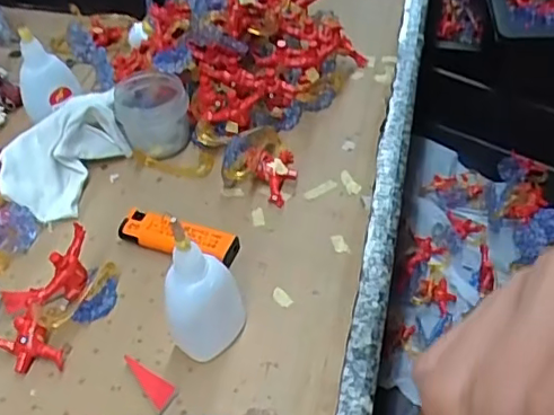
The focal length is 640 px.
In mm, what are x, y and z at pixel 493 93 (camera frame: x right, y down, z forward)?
(273, -145, 818)

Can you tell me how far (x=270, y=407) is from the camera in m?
0.35

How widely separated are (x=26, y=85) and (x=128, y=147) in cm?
9.4

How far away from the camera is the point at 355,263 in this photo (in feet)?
1.36

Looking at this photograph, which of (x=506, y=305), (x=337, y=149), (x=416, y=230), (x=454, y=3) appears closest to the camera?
(x=506, y=305)

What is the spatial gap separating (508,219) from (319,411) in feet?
1.50

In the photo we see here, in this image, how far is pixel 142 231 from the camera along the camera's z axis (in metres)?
0.43

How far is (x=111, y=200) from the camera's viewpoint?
469 mm

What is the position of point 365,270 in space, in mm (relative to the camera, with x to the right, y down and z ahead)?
(57, 40, 418)

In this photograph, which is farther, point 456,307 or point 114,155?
point 456,307

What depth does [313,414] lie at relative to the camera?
345mm

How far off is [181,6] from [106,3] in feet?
0.74

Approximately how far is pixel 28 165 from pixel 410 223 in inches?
17.16

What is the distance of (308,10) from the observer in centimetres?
57.6

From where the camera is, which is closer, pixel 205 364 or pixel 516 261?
pixel 205 364

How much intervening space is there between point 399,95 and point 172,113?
0.632 ft

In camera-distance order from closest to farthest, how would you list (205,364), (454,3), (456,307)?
(205,364) → (456,307) → (454,3)

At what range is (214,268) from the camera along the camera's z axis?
13.44 inches

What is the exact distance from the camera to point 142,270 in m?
0.42

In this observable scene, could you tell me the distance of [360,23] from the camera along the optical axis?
2.035 feet

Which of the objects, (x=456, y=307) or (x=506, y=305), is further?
(x=456, y=307)

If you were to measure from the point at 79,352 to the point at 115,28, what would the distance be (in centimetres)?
35.7

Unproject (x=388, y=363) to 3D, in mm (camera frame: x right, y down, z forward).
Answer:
(110, 154, 636)
